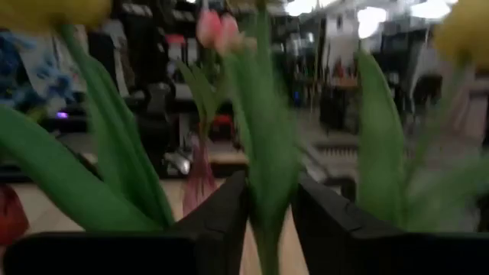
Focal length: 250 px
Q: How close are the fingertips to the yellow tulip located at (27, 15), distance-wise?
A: 98 mm, roughly.
